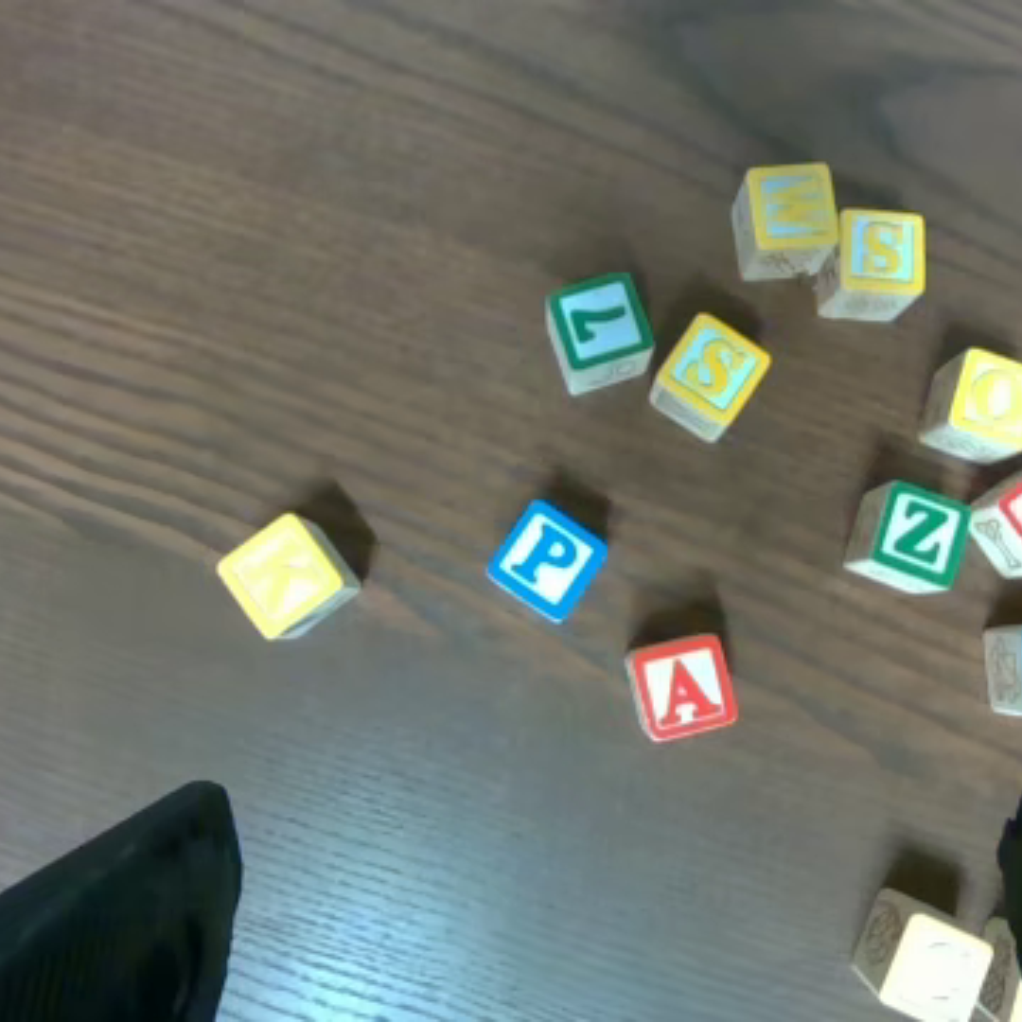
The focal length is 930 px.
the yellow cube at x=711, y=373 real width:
29 millimeters
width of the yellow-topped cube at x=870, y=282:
35 millimeters
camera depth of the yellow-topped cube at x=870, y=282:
323 millimeters
